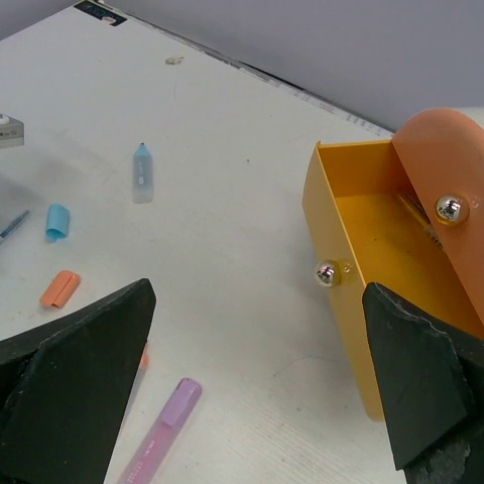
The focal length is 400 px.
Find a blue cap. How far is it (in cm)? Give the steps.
Location: (57, 222)
Opposite edges: (55, 240), (60, 205)
Apparent span = sqrt((60 - 55)**2 + (240 - 205)**2) = 35 px
Actual span ~ 4.3 cm
Depth = focal length * actual span / apparent span = 400 * 4.3 / 35 = 49.1 cm
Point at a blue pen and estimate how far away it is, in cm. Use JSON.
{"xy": [15, 224], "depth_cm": 47.8}
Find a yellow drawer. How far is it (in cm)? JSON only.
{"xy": [362, 227], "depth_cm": 39.1}
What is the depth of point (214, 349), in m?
0.415
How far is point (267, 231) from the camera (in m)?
0.502
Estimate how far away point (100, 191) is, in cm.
51.5
